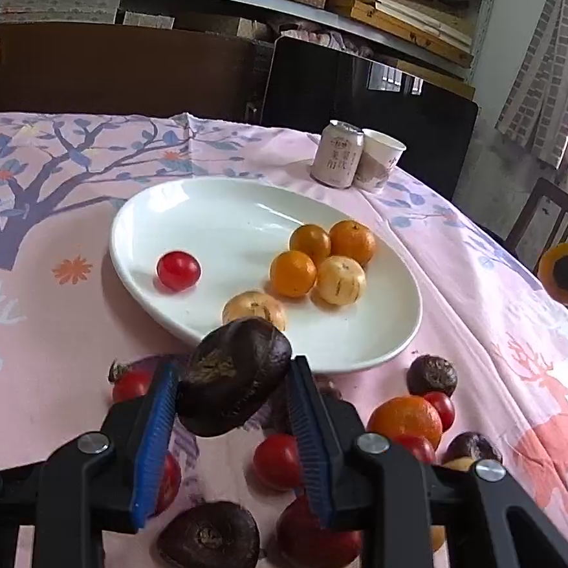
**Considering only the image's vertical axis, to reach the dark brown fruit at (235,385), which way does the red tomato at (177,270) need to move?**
Down

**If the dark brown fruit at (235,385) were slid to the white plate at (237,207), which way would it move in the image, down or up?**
Up

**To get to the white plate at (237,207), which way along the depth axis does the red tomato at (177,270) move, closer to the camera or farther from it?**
Farther

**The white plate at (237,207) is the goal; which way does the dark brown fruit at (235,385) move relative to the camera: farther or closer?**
Farther

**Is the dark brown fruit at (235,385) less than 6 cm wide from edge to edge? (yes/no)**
Yes

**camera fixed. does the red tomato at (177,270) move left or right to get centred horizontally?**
Right

